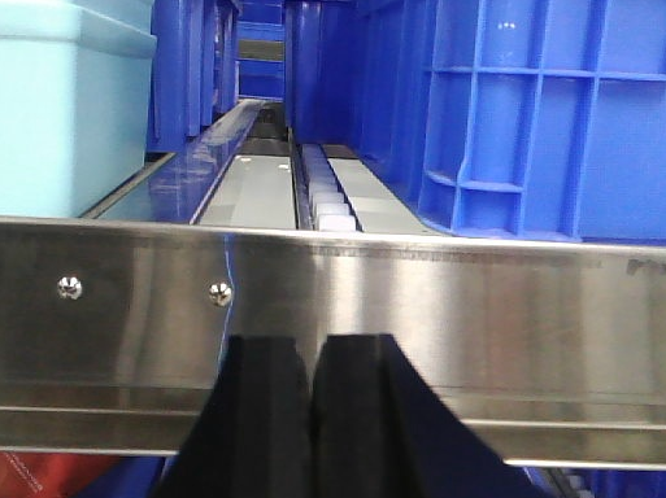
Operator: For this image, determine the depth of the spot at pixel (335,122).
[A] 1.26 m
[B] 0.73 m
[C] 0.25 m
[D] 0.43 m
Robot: B
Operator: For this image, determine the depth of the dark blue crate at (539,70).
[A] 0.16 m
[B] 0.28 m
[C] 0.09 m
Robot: B
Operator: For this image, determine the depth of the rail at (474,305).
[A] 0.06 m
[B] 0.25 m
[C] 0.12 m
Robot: B
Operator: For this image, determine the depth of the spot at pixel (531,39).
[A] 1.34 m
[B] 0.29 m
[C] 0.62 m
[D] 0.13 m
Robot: B
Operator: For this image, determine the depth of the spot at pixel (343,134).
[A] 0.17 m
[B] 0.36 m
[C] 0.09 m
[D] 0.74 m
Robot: D
